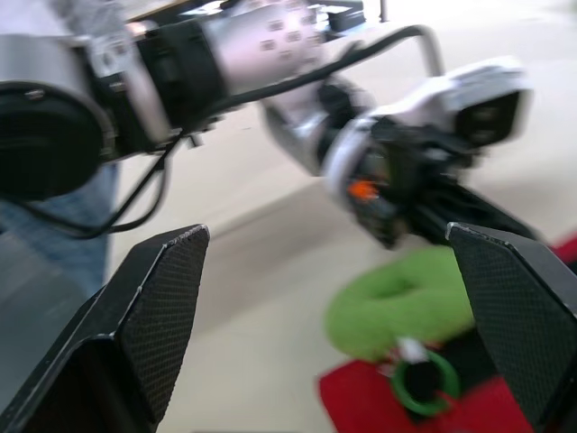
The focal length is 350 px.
i need the depth for the spot at pixel [59, 96] Answer: 179mm.
i need the depth for the spot at pixel [52, 163] Answer: 193mm.
i need the depth for the spot at pixel [201, 259] Answer: 96mm.
i need the depth for the spot at pixel [418, 390] Answer: 151mm.
i need the depth for the spot at pixel [502, 233] Answer: 82mm.
i need the depth for the spot at pixel [396, 115] Answer: 195mm.
